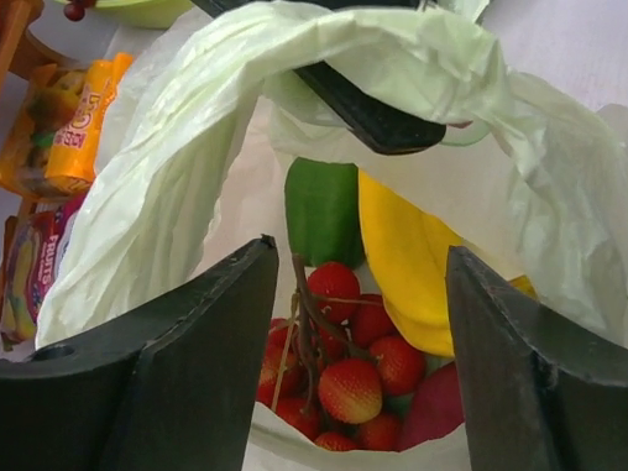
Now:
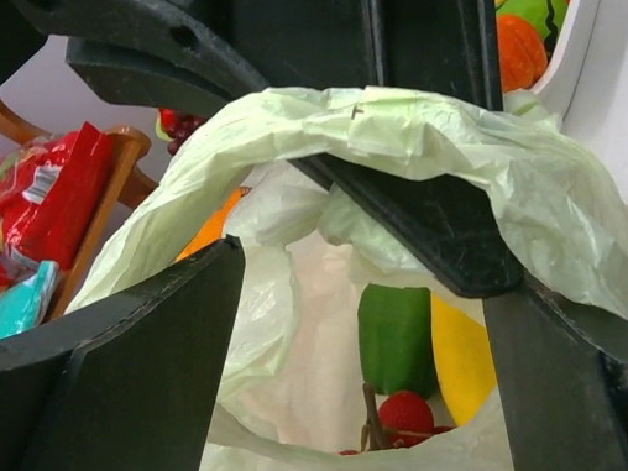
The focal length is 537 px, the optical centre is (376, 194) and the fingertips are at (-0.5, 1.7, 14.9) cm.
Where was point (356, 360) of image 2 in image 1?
[283, 232]
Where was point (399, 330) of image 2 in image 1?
[327, 204]
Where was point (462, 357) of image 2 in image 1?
[388, 232]
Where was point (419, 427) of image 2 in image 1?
[346, 294]
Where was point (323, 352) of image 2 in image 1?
[248, 226]
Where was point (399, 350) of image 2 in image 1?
[327, 223]
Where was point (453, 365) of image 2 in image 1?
[378, 238]
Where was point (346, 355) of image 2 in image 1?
[272, 228]
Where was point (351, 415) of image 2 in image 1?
[280, 286]
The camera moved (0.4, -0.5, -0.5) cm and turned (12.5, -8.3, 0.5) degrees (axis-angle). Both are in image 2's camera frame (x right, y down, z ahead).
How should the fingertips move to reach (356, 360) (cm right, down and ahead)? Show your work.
Same point in image 1: (283, 232)
Lens distortion: small
With the camera's turn undone = (283, 232) rotated by (-12.5, 8.3, -0.5) degrees = (361, 353)
Disparity in y = 353 - 360 = -7 px, too small to triangulate
Depth ≈ 37.9 cm
Right of the camera = (x - centre x) × depth / focal length = (356 - 376) × 37.9 / 537 = -1.4 cm
Down from the camera = (y - centre y) × depth / focal length = (360 - 194) × 37.9 / 537 = 11.7 cm
Offset = (right, down, depth) - fingertips = (-1.4, 11.7, 37.9) - (-0.5, 1.7, 14.9) = (-0.9, 10.0, 23.0) cm
Between the fingers? no
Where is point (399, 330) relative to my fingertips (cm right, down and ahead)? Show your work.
Same point in image 1: (327, 204)
Lens distortion: small
With the camera's turn undone = (327, 204) rotated by (-12.5, 8.3, -0.5) degrees = (406, 324)
Disparity in x = 406 - 399 = 7 px, too small to triangulate
Depth ≈ 36.3 cm
Right of the camera = (x - centre x) × depth / focal length = (399 - 376) × 36.3 / 537 = 1.6 cm
Down from the camera = (y - centre y) × depth / focal length = (330 - 194) × 36.3 / 537 = 9.2 cm
Offset = (right, down, depth) - fingertips = (1.6, 9.2, 36.3) - (-0.5, 1.7, 14.9) = (2.1, 7.5, 21.4) cm
Between the fingers? no
